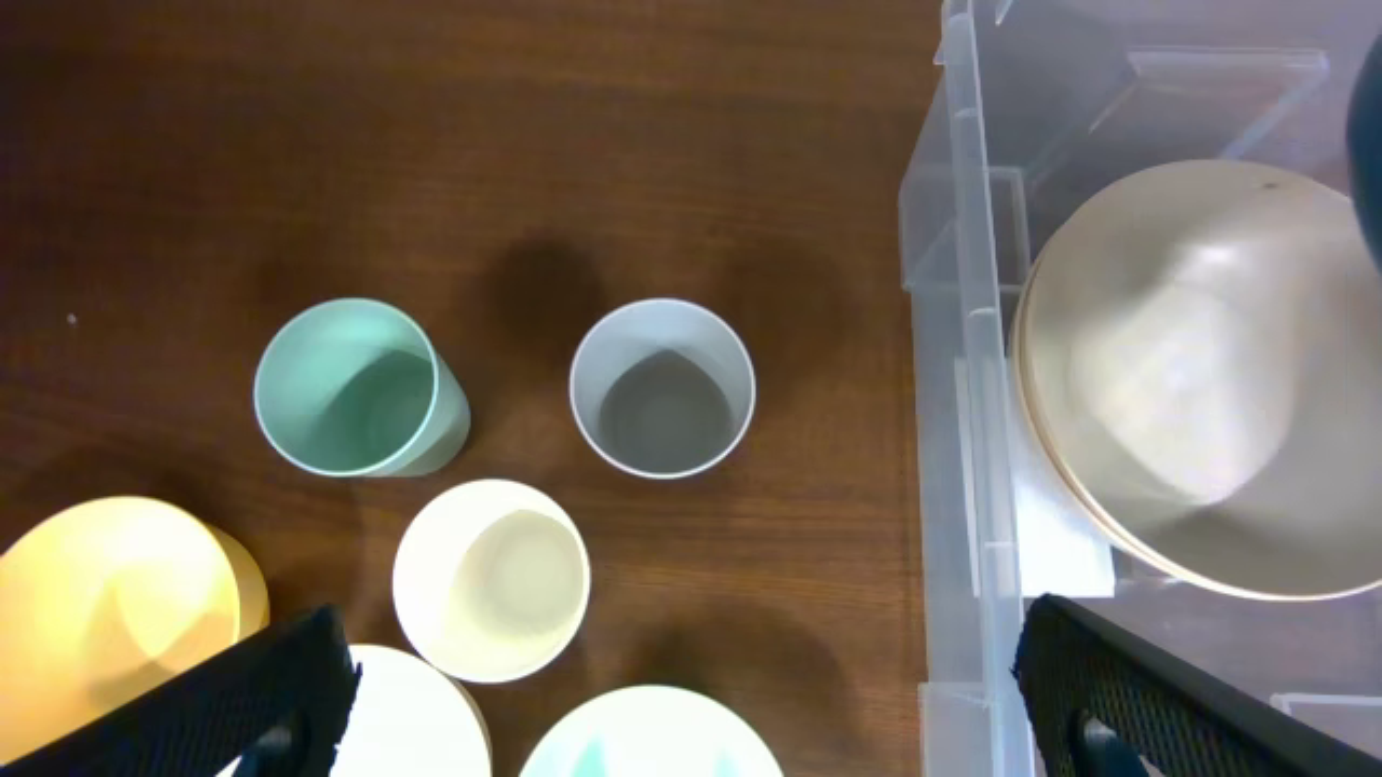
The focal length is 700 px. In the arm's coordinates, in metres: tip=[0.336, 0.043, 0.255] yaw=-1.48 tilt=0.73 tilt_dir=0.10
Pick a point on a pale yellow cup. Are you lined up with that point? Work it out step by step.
Pale yellow cup: pixel (132, 583)
Where the gripper would land, going straight down: (694, 600)
Gap right in the image ~ -0.280 m
Gap up in the image ~ 0.004 m
Image right, in the arm's axes = (cos(yaw), sin(yaw)) = (cos(-1.48), sin(-1.48)) = (0.091, -0.996)
Image up, in the arm's axes = (-sin(yaw), cos(yaw)) = (0.996, 0.091)
Move = gap right * image right + gap up * image up = -0.280 * (0.091, -0.996) + 0.004 * (0.996, 0.091) = (-0.021, 0.279) m
Goal = tip + move = (0.336, 0.043) + (-0.021, 0.279) = (0.315, 0.322) m
Length of the move = sqrt((-0.021)**2 + 0.279**2) = 0.280 m
Lined up (within 0.02 m)? 0.280 >= 0.02, so no
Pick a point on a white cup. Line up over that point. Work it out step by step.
White cup: pixel (664, 389)
Where the gripper would land, going straight down: (694, 600)
Gap right in the image ~ -0.016 m
Gap up in the image ~ 0.108 m
Image right, in the arm's axes = (cos(yaw), sin(yaw)) = (cos(-1.48), sin(-1.48)) = (0.091, -0.996)
Image up, in the arm's axes = (-sin(yaw), cos(yaw)) = (0.996, 0.091)
Move = gap right * image right + gap up * image up = -0.016 * (0.091, -0.996) + 0.108 * (0.996, 0.091) = (0.106, 0.026) m
Goal = tip + move = (0.336, 0.043) + (0.106, 0.026) = (0.442, 0.069) m
Length of the move = sqrt(0.106**2 + 0.026**2) = 0.109 m
Already lined up (within 0.02 m)? 0.109 >= 0.02, so no
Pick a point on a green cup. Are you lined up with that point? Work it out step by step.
Green cup: pixel (361, 409)
Where the gripper would land, going straight down: (694, 600)
Gap right in the image ~ -0.172 m
Gap up in the image ~ 0.093 m
Image right, in the arm's axes = (cos(yaw), sin(yaw)) = (cos(-1.48), sin(-1.48)) = (0.091, -0.996)
Image up, in the arm's axes = (-sin(yaw), cos(yaw)) = (0.996, 0.091)
Move = gap right * image right + gap up * image up = -0.172 * (0.091, -0.996) + 0.093 * (0.996, 0.091) = (0.077, 0.180) m
Goal = tip + move = (0.336, 0.043) + (0.077, 0.180) = (0.413, 0.223) m
Length of the move = sqrt(0.077**2 + 0.180**2) = 0.196 m
Lined up (within 0.02 m)? 0.196 >= 0.02, so no
